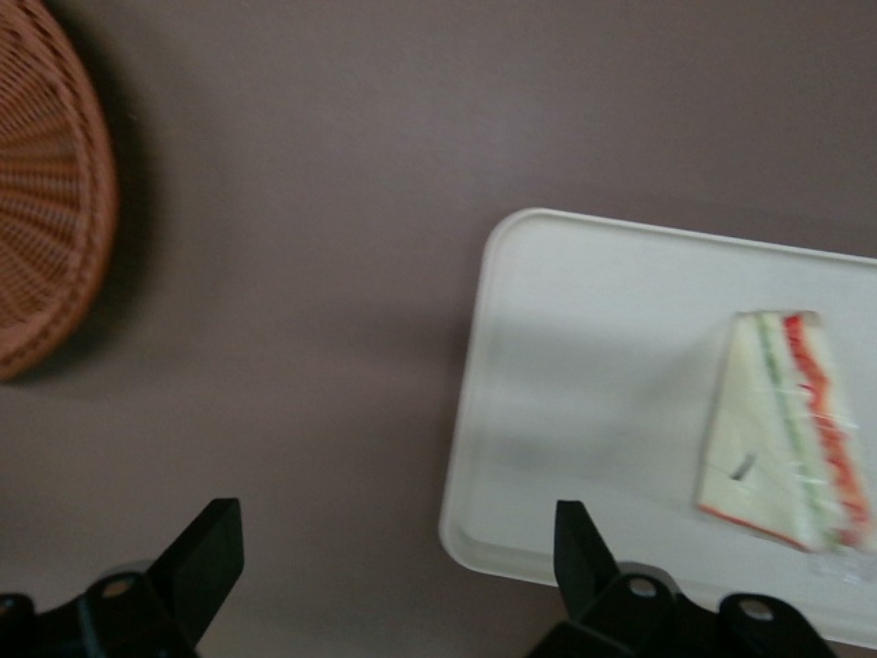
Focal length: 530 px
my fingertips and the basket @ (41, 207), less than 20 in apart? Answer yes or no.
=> yes
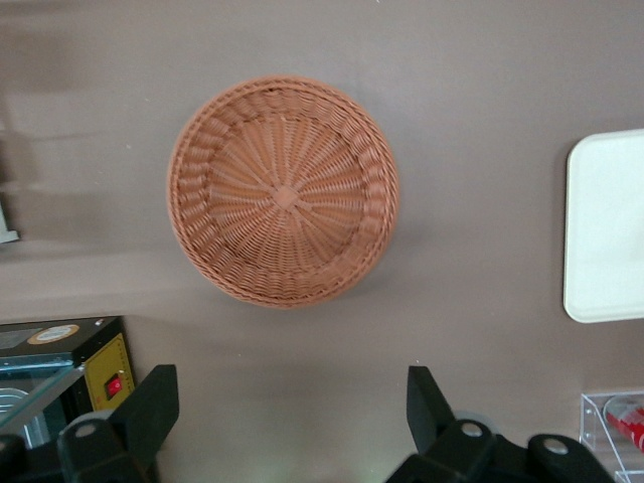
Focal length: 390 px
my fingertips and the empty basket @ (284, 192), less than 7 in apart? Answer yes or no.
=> no
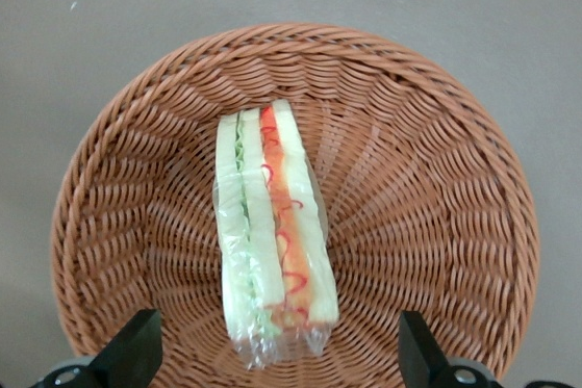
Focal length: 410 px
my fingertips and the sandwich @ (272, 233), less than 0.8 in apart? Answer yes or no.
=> no
